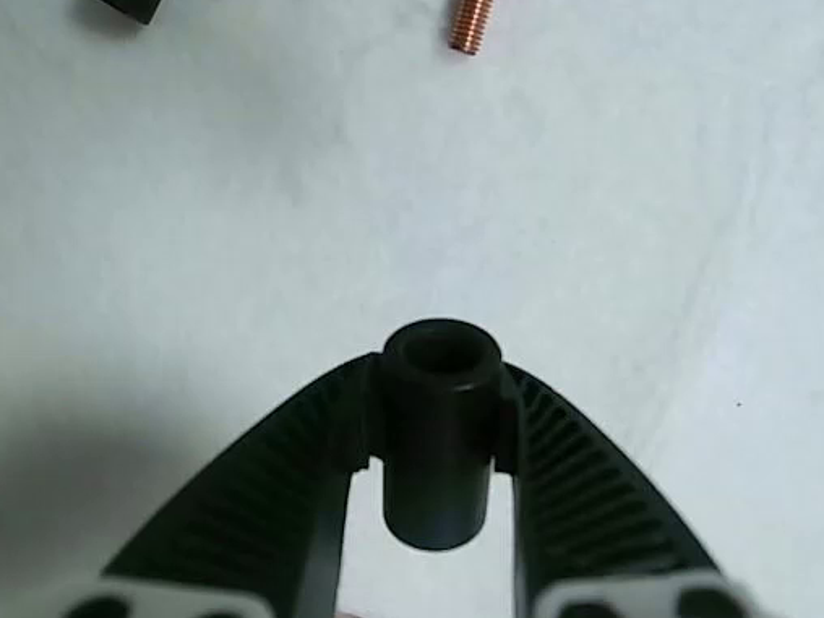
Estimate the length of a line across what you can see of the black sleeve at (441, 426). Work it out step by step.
Real size ≈ 4.7 cm
Opposite edges: (434, 551), (448, 319)
Size in the image = √((448 - 434)² + (551 - 319)²) = 232 px
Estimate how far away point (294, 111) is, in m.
0.210
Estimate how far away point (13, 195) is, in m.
0.207
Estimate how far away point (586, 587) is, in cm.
8.0
